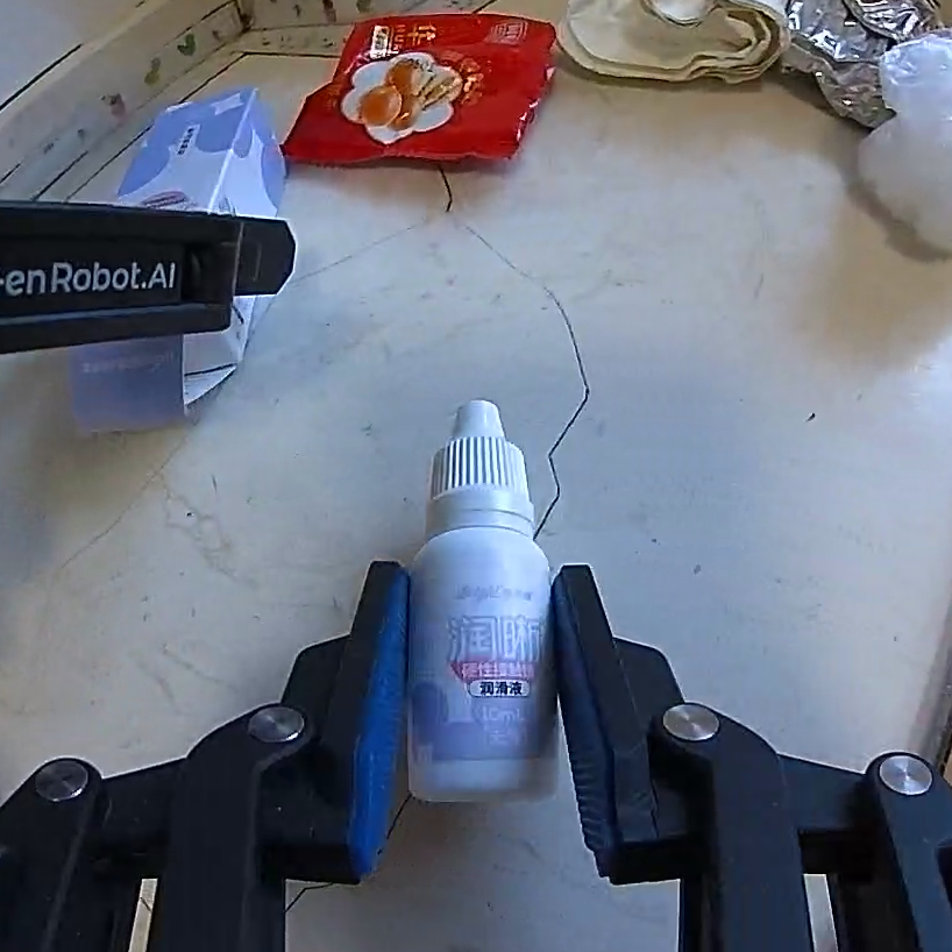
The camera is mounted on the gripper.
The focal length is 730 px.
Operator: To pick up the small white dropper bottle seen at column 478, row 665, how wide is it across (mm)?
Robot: Approximately 22 mm
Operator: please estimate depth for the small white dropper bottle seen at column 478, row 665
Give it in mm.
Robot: Approximately 102 mm
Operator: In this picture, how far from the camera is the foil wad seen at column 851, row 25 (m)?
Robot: Approximately 0.181 m
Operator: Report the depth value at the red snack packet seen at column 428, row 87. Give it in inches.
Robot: Approximately 8.2 in
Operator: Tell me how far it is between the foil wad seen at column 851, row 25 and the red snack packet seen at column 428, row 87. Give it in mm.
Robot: Approximately 136 mm
